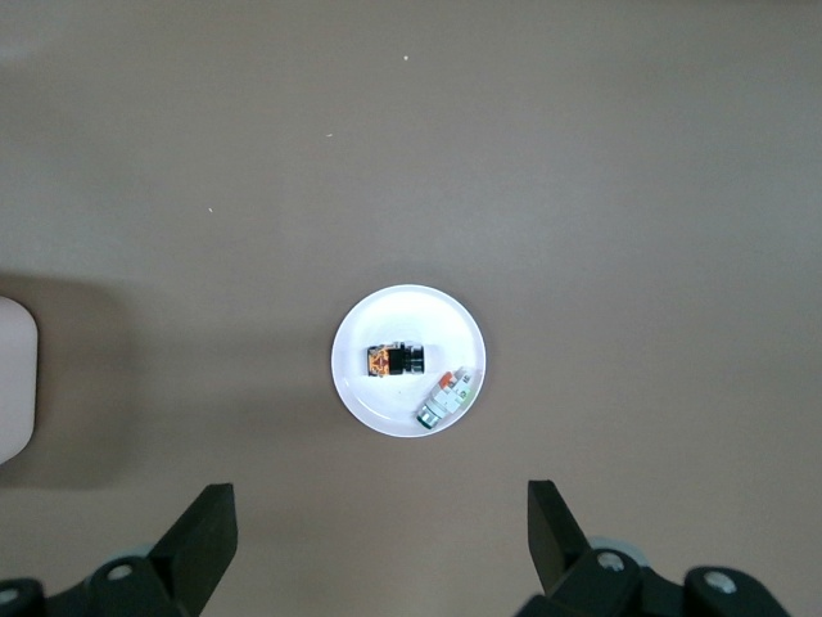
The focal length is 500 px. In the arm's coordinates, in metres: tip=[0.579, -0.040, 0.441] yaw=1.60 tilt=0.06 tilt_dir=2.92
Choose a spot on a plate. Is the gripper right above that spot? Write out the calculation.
Plate: pixel (415, 314)
Spot straight below the gripper: (396, 337)
Gap right in the image ≈ 0.023 m
Gap up in the image ≈ 0.028 m
Image right, in the arm's axes = (cos(yaw), sin(yaw)) = (cos(1.60), sin(1.60)) = (-0.029, 1.000)
Image up, in the arm's axes = (-sin(yaw), cos(yaw)) = (-1.000, -0.029)
Move = gap right × image right + gap up × image up = 0.023 × (-0.029, 1.000) + 0.028 × (-1.000, -0.029) = (-0.029, 0.022) m
Goal = tip + move = (0.579, -0.040) + (-0.029, 0.022) = (0.550, -0.018) m
Length of the move = √((-0.029)² + 0.022²) = 0.036 m
Lined up (within 0.02 m)? 0.036 ≥ 0.02, so no
